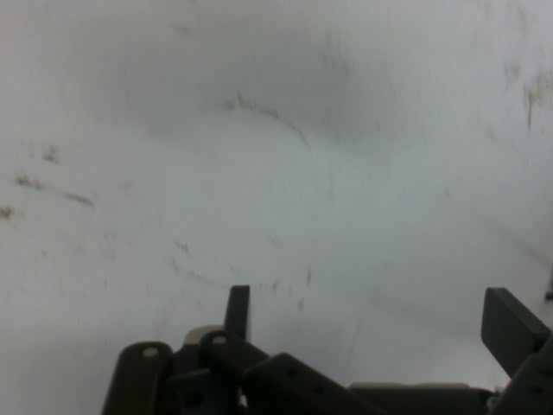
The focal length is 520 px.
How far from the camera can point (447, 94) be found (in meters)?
0.30

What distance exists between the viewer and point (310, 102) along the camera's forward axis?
0.984 feet

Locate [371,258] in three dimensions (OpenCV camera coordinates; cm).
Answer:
(5.7, 3.1, 31.6)

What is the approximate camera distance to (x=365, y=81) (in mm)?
299

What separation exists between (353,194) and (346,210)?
0.01 metres

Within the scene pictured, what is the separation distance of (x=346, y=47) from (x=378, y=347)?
180 millimetres

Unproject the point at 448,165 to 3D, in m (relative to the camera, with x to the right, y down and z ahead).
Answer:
(0.100, -0.024, 0.307)

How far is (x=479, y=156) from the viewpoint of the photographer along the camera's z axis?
0.31 meters

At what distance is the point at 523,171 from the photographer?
1.008 feet

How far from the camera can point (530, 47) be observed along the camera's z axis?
29.6 centimetres

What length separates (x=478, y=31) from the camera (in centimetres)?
29.5

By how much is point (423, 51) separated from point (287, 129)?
0.09 m

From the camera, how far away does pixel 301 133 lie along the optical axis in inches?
11.91

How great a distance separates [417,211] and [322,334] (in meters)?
0.10

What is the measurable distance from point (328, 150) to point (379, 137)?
30 mm

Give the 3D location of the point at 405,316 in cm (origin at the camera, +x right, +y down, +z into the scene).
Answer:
(7.9, 6.7, 32.2)

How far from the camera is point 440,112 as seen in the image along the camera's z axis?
0.30 metres
